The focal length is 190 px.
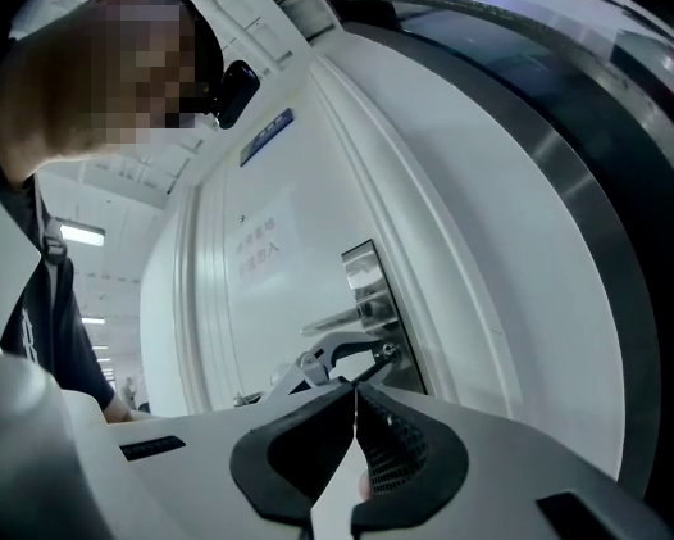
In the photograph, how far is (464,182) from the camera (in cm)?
26.6

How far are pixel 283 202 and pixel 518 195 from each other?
52.6cm

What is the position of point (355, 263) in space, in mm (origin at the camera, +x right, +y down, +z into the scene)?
(35, -12, 362)

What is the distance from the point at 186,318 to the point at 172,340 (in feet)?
0.501

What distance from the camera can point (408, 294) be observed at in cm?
27.7

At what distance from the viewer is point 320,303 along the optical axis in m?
0.388

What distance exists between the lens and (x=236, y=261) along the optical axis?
591 mm

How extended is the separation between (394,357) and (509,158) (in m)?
0.386

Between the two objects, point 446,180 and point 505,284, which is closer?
point 505,284

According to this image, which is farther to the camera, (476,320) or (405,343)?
(405,343)

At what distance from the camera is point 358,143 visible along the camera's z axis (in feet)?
1.229

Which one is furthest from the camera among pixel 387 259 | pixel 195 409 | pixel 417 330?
pixel 195 409

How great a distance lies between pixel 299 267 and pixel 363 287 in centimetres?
17.1

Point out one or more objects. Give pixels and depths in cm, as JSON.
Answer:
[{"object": "lock plate", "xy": [373, 300], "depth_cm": 32.5}]

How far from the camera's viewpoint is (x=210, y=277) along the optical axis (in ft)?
2.191

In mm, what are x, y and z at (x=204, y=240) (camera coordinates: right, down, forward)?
(-584, -138, 769)

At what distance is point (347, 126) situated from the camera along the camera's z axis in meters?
0.405

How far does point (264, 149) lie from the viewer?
673mm
